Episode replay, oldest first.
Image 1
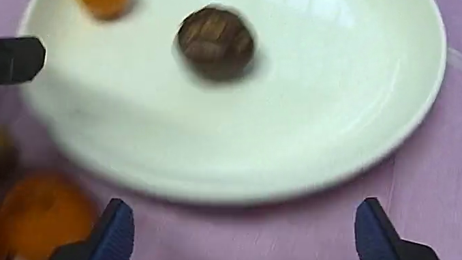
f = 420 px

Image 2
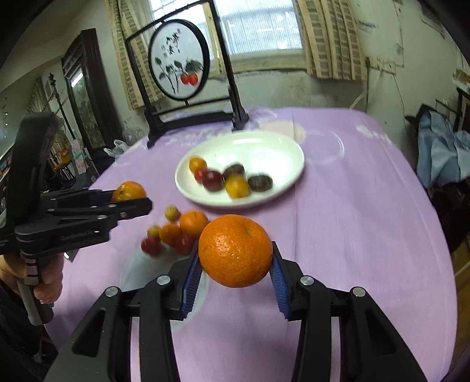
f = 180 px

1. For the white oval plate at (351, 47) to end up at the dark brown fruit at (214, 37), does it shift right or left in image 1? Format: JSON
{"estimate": "left"}
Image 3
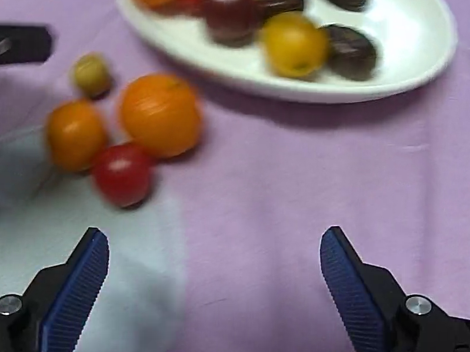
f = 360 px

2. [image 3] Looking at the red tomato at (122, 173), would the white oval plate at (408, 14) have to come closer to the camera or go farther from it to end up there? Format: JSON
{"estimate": "closer"}
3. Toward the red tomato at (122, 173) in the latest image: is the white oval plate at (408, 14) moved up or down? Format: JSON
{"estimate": "down"}
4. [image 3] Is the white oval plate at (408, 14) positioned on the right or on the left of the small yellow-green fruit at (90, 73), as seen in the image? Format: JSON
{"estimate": "right"}
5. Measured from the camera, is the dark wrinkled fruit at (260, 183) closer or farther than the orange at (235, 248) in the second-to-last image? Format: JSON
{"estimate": "farther"}
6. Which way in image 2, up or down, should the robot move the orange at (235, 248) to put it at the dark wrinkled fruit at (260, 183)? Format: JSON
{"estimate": "up"}
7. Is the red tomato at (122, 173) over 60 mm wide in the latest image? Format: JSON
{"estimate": false}
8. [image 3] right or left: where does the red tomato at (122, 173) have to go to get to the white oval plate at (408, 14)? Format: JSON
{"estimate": "right"}
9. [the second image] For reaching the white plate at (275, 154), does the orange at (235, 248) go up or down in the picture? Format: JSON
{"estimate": "up"}
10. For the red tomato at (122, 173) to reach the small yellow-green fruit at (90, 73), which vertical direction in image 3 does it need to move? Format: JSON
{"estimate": "up"}
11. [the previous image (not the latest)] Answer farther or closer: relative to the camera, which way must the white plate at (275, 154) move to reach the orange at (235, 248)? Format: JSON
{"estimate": "closer"}
